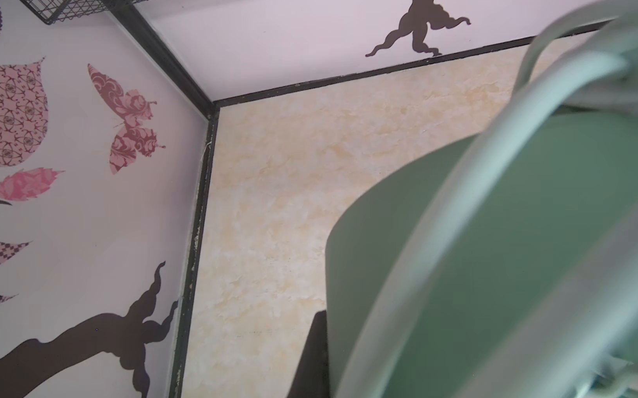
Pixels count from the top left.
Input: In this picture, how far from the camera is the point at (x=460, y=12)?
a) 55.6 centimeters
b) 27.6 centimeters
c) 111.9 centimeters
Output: a
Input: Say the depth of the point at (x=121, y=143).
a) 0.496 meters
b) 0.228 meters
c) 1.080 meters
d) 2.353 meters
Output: a
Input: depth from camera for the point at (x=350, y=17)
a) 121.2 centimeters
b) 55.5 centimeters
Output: b
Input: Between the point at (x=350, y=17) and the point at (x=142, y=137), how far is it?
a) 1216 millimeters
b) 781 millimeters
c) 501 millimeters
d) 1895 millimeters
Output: c
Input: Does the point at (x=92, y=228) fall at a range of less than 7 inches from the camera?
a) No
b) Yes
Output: a
